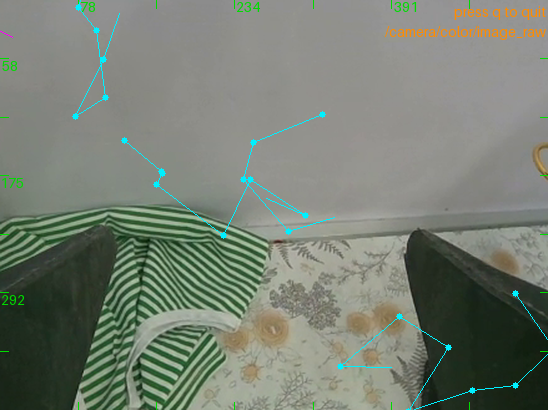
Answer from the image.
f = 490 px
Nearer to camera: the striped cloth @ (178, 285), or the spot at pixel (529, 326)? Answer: the spot at pixel (529, 326)
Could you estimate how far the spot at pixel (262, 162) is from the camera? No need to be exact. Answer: roughly 53 centimetres
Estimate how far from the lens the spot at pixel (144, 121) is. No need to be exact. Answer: roughly 44 centimetres
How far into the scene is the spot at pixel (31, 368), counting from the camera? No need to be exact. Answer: roughly 10 centimetres
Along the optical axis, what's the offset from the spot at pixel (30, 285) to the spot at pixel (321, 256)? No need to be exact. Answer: roughly 52 centimetres
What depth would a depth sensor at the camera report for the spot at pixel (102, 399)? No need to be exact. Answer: roughly 45 centimetres
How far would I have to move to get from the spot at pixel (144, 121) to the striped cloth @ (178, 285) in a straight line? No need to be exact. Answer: roughly 19 centimetres
